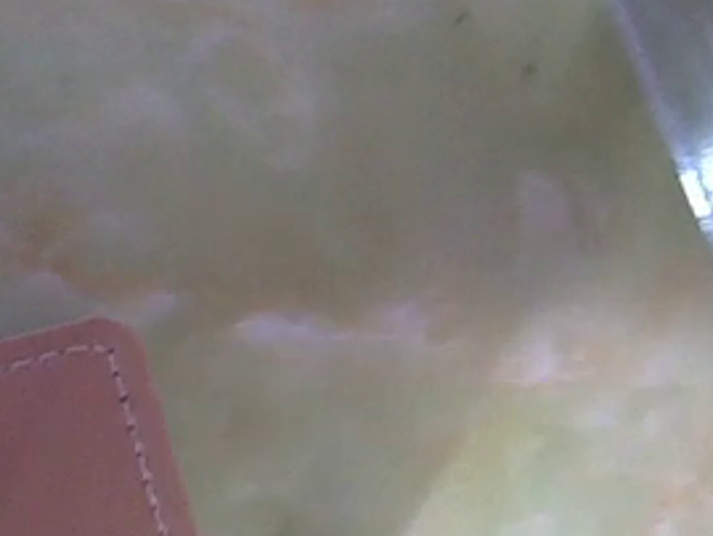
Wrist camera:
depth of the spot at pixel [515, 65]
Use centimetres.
It's roughly 18.5 cm from the lens.
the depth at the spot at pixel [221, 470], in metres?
Its depth is about 0.145 m.
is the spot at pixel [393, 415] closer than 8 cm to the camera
Nope
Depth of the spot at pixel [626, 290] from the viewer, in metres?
Somewhere near 0.197 m.
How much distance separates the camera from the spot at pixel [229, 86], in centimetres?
About 15.2 cm.
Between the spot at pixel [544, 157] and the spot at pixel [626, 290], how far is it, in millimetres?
My estimate is 31 mm.
